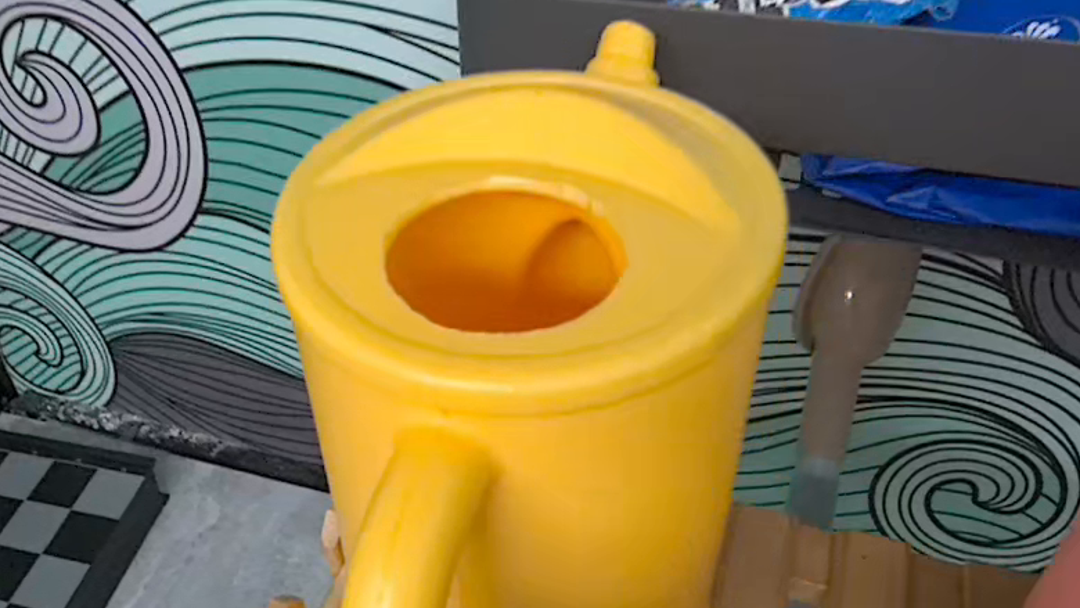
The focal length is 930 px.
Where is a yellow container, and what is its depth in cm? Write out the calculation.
Location: (526, 233)
Endpoints: (325, 464), (749, 394)
Size in the image = sqrt((749 - 325)**2 + (464 - 394)**2) = 430 px
Actual size ~ 8.0 cm
Distance = focal length * actual size / size in the image = 930 * 8.0 / 430 = 17.3 cm
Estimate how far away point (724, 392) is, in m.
0.166
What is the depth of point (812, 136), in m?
0.264
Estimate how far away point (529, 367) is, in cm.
15.2
